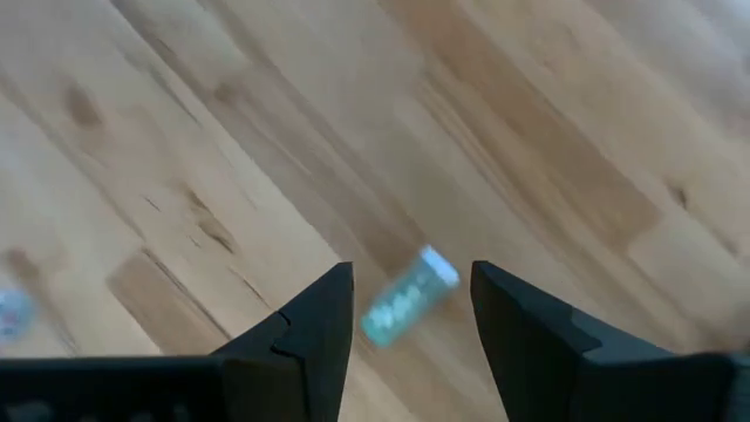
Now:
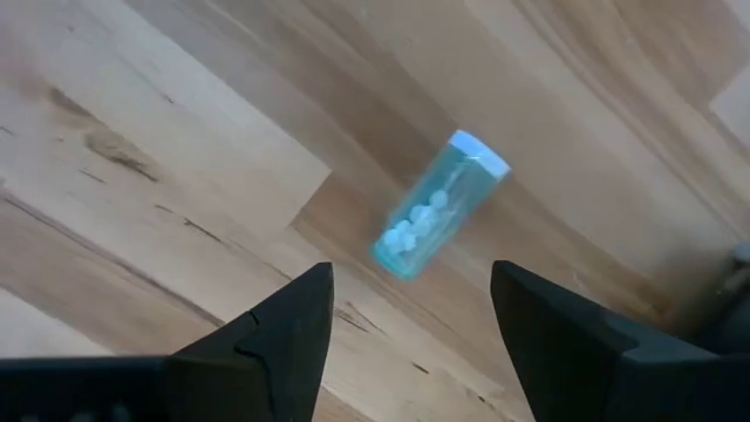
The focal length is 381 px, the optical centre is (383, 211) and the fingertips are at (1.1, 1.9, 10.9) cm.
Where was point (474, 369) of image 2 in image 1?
out of view
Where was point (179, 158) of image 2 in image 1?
[250, 241]
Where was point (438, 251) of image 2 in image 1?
[409, 331]
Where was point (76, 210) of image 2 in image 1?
[181, 263]
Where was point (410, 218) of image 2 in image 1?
[392, 303]
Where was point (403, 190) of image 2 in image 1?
[389, 281]
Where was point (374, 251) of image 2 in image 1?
[362, 323]
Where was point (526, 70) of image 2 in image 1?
[480, 211]
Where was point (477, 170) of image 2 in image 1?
[440, 277]
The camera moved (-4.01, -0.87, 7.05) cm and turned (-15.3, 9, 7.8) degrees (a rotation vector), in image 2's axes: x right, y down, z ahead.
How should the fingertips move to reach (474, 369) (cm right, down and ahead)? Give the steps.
In image 1: out of view, so can't triangulate
Depth ≈ 18.5 cm
Right of the camera = (x - centre x) · depth / focal length = (474 - 383) · 18.5 / 381 = 4.4 cm
Down from the camera = (y - centre y) · depth / focal length = (369 - 211) · 18.5 / 381 = 7.7 cm
Offset = (right, down, depth) - fingertips = (4.4, 7.7, 18.5) - (1.1, 1.9, 10.9) = (3.3, 5.8, 7.6) cm
Is that point where the fingertips would close? no
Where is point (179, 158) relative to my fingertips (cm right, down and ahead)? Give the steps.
In image 1: (250, 241)
Lens distortion: small
Corrected for the turn = (250, 241) rotated by (15.3, -9, -7.8) degrees = (175, 161)
Shift in x = 175 - 179 = -4 px, too small to triangulate
Depth ≈ 15.3 cm
Right of the camera = (x - centre x) · depth / focal length = (179 - 383) · 15.3 / 381 = -8.2 cm
Down from the camera = (y - centre y) · depth / focal length = (158 - 211) · 15.3 / 381 = -2.1 cm
Offset = (right, down, depth) - fingertips = (-8.2, -2.1, 15.3) - (1.1, 1.9, 10.9) = (-9.3, -4.0, 4.4) cm
Is that point where the fingertips would close? no
